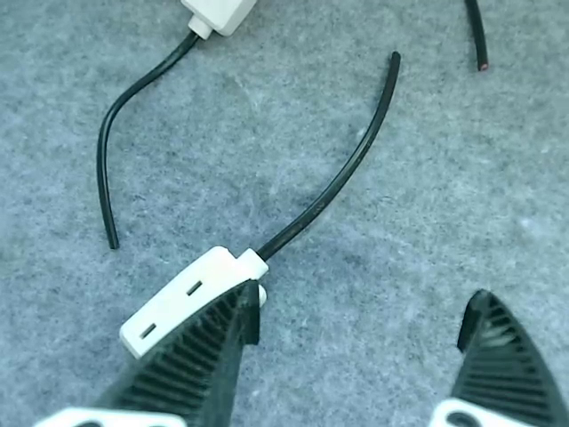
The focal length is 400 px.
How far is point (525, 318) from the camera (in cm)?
15.9
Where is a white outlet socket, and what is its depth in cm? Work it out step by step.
Location: (182, 303)
Opposite edges: (121, 339), (253, 251)
Apparent span = √((253 − 121)² + (339 − 251)²) = 159 px
Real span ≈ 5.7 cm
Depth = focal length × real span / apparent span = 400 × 5.7 / 159 = 14.3 cm
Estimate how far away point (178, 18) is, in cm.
22.3
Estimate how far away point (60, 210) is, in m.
0.186
